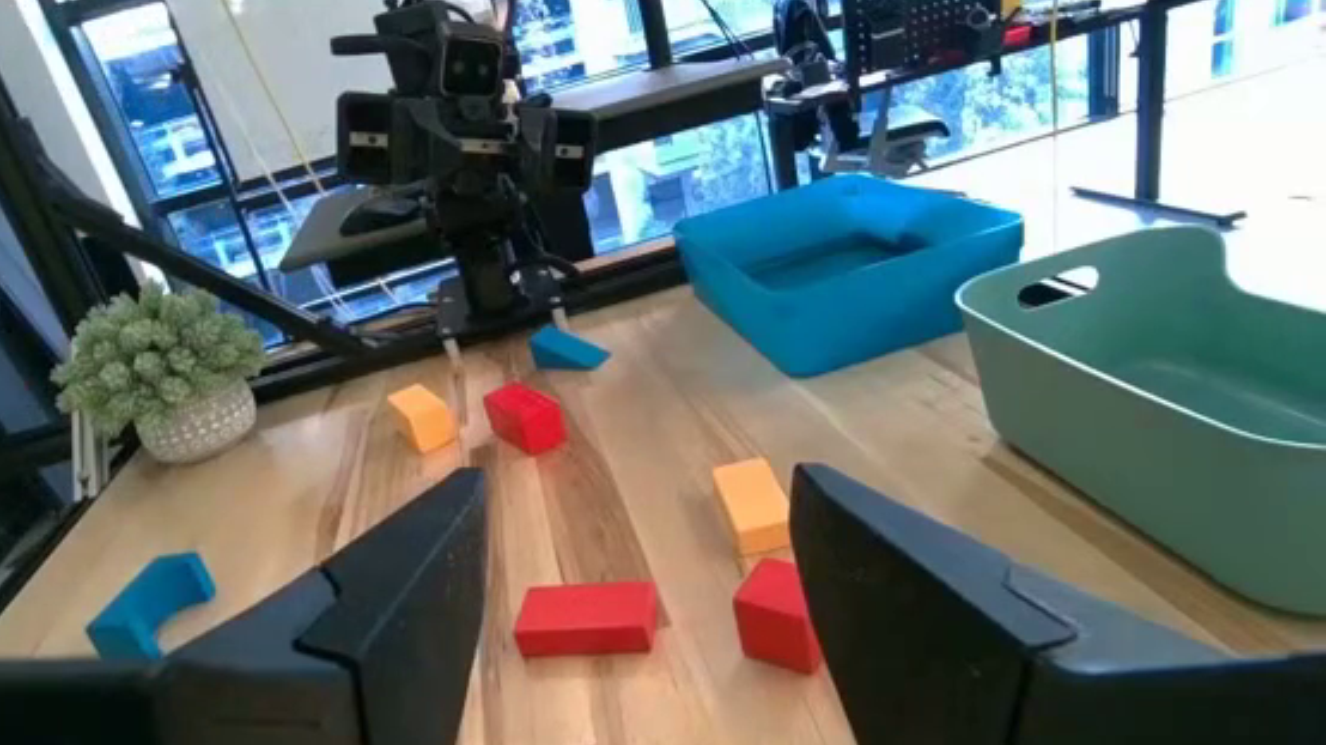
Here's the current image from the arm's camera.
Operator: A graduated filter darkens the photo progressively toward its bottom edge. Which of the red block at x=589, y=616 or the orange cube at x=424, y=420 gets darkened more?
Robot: The red block.
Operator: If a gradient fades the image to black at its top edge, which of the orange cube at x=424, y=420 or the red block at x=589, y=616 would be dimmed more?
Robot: The orange cube.
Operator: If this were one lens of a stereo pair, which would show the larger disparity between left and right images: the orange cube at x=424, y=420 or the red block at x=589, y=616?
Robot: The red block.
